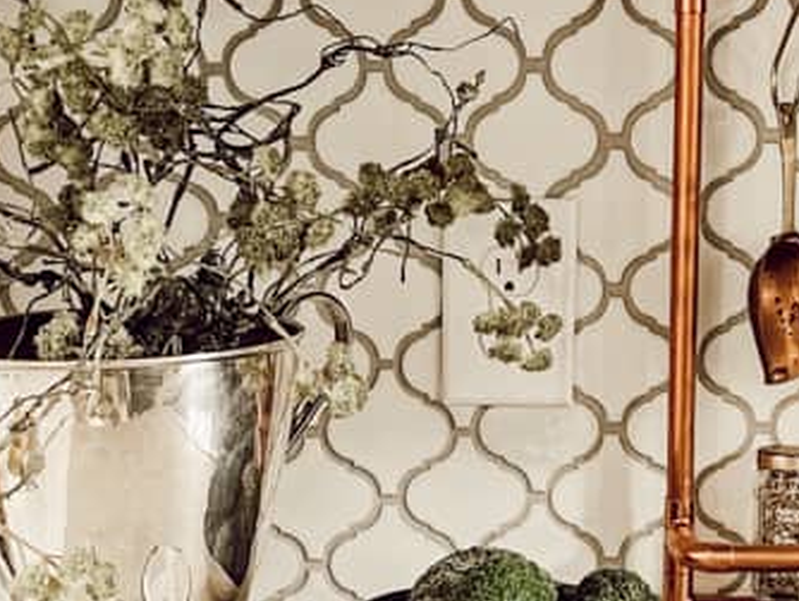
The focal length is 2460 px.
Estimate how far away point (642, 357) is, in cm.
142.0
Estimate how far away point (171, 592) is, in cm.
122.6
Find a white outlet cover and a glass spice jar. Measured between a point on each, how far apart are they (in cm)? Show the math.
White outlet cover: at (505, 288), depth: about 138.8 cm
Glass spice jar: at (788, 518), depth: about 141.6 cm
Difference in the image plane: about 20.9 cm
Depth difference = 141.6 - 138.8 = 2.8 cm
Distance = sqrt(difference in the image plane^2 + depth difference^2) = sqrt(20.9^2 + 2.8^2) = 21.1 cm
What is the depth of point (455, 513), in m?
1.435
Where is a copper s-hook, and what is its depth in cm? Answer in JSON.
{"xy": [788, 39], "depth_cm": 136.6}
